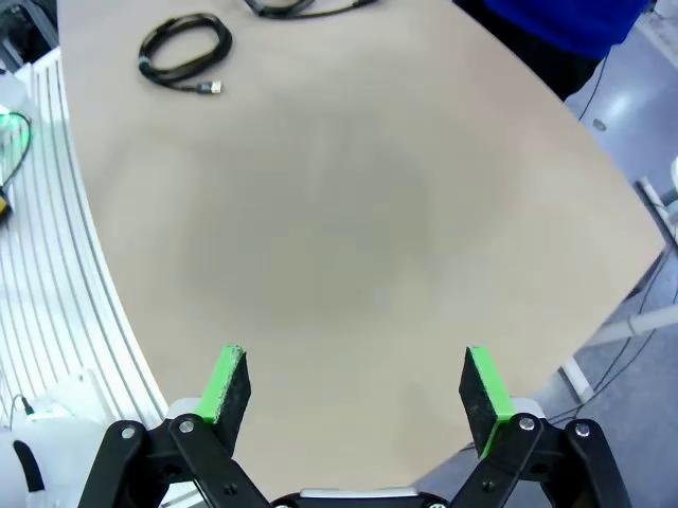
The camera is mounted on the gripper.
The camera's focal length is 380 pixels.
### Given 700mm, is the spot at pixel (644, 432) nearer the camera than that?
no

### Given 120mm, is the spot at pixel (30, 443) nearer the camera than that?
no

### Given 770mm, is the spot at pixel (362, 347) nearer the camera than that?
yes

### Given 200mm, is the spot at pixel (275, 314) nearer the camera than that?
no

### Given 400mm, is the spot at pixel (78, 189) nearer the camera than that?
no

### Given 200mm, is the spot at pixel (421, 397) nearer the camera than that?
no

